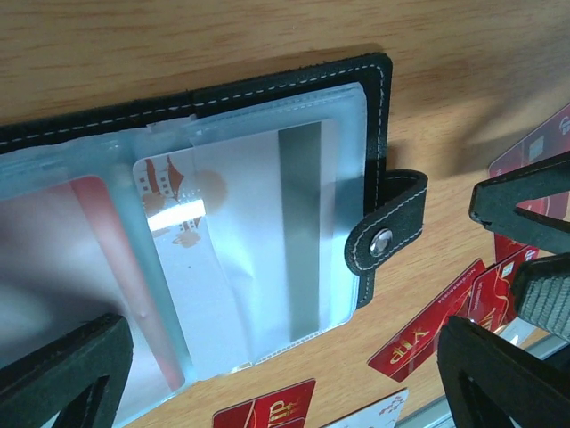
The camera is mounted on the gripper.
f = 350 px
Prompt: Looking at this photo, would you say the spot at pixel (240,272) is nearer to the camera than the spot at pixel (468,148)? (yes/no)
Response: Yes

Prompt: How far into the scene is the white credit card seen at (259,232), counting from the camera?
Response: ~0.100 m

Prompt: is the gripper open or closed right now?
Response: it looks open

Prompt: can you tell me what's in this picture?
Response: a dark stitched card holder with clear plastic sleeves and a snap strap lies open on a wooden surface, with several red cards scattered nearby and dark gripper parts at the edges.

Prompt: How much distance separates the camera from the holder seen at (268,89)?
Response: ~0.087 m

